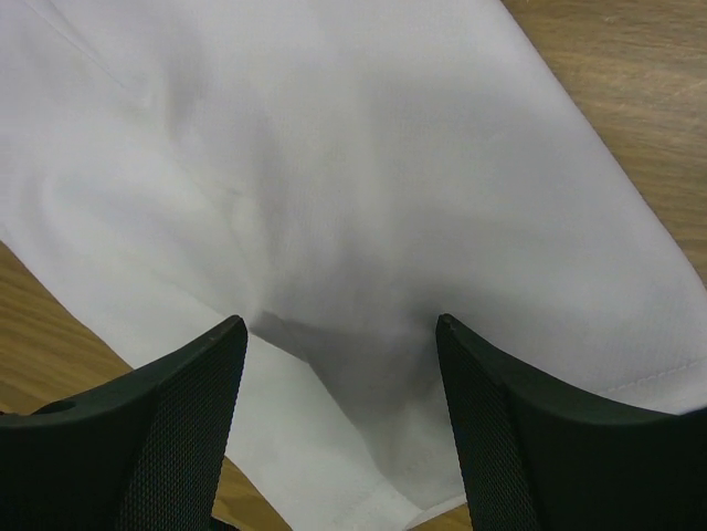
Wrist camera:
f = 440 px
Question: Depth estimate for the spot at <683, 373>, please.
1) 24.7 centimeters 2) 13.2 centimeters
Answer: 2)

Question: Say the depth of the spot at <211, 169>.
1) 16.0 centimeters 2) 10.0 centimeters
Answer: 1)

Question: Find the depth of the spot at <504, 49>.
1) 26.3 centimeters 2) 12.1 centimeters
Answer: 2)

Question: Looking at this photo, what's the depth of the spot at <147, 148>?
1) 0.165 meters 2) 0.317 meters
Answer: 1)

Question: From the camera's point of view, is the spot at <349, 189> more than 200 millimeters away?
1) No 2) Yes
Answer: 1)

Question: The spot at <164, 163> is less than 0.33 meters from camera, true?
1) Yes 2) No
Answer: 1)

